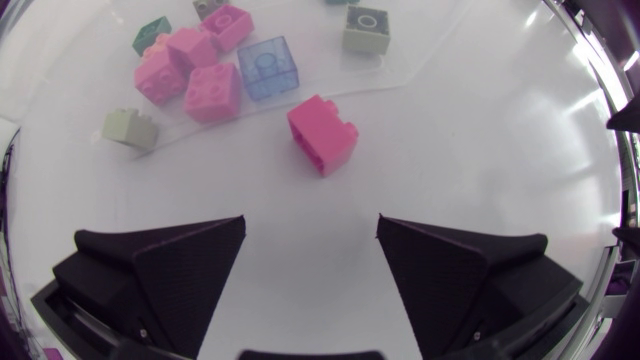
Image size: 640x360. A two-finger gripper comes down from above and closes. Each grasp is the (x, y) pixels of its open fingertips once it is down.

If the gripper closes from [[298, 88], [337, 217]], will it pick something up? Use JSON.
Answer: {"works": true}

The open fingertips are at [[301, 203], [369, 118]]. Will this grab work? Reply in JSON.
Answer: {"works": true}

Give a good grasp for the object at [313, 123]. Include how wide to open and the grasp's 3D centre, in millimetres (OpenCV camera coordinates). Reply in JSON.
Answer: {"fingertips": [[289, 166], [356, 121]], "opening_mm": 46, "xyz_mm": [7, -11, 126]}

